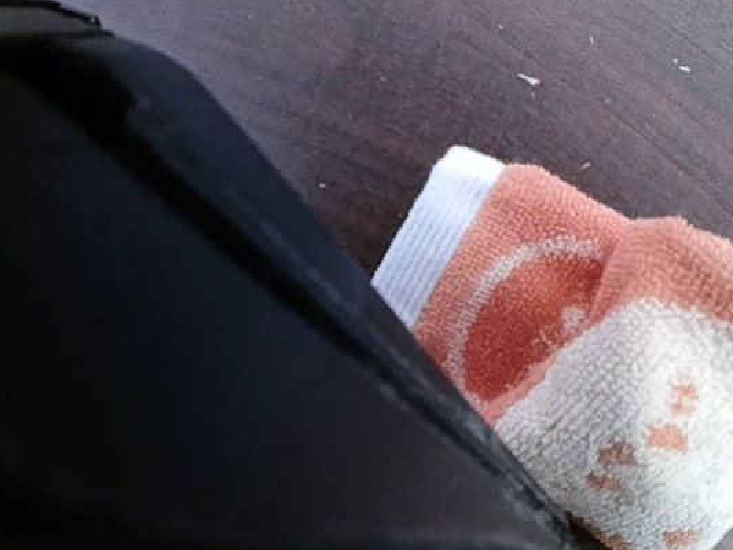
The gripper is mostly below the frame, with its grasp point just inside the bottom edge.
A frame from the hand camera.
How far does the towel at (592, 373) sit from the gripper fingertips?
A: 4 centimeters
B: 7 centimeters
B
